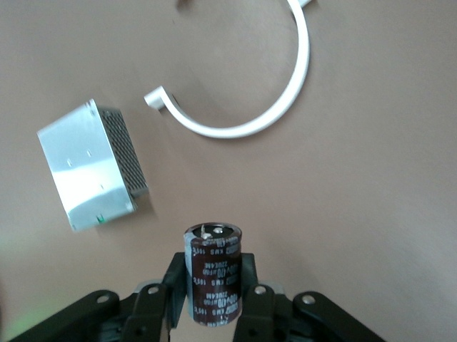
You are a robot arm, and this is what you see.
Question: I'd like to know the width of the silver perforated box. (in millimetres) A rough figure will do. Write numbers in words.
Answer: one hundred four millimetres

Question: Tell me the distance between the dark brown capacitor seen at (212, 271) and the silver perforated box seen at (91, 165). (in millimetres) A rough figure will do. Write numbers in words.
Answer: two hundred forty-two millimetres

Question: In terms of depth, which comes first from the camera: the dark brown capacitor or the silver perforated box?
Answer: the dark brown capacitor

